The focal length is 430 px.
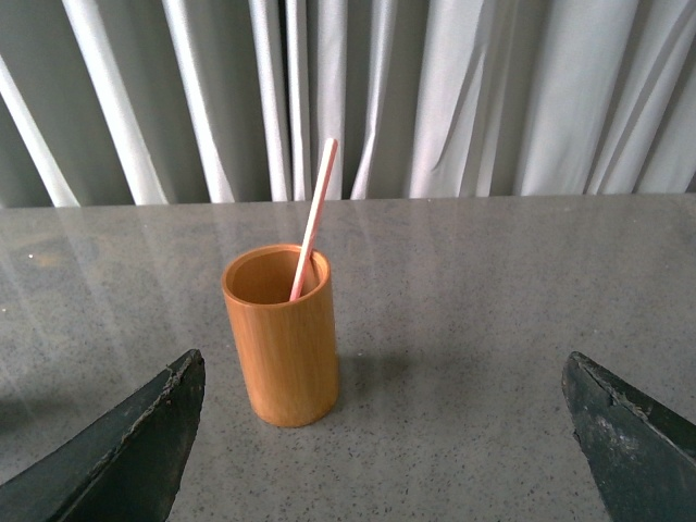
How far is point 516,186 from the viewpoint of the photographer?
725mm

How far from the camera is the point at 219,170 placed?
0.680 metres

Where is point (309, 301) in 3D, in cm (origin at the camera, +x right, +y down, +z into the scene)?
(-2.6, 2.5, 29.6)

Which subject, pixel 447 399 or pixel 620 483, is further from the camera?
pixel 447 399

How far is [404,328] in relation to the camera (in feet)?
1.494

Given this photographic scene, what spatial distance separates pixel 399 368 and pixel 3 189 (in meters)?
0.729

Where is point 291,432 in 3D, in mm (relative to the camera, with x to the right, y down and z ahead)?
(-46, 137, 355)

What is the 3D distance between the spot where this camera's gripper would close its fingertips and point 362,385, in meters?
0.306

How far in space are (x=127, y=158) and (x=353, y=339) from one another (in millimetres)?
486

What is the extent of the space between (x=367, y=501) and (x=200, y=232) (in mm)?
458

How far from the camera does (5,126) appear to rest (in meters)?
0.663

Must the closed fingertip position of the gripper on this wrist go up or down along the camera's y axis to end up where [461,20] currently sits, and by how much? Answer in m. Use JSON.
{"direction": "up", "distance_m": 0.334}

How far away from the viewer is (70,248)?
60.7 cm

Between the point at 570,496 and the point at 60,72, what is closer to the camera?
the point at 570,496

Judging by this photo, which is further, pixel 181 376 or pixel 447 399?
pixel 447 399

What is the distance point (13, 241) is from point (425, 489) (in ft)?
2.157

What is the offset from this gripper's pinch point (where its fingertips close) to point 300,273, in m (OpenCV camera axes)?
(-0.045, -0.016, 0.242)

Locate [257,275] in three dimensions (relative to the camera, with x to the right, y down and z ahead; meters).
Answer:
(-0.074, 0.008, 0.352)

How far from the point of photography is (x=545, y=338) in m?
0.438

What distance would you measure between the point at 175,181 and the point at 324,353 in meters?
0.511

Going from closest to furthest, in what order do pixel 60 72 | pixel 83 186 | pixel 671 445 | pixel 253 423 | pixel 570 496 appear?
pixel 671 445 < pixel 570 496 < pixel 253 423 < pixel 60 72 < pixel 83 186

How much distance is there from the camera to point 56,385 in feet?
1.317

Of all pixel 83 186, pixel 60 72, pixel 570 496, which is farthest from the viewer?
pixel 83 186

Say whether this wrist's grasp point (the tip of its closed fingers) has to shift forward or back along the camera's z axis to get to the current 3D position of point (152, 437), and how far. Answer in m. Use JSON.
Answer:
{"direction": "back", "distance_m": 0.024}

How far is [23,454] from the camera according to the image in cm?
34.3

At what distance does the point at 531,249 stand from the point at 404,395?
0.306m

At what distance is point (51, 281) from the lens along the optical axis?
0.543 metres
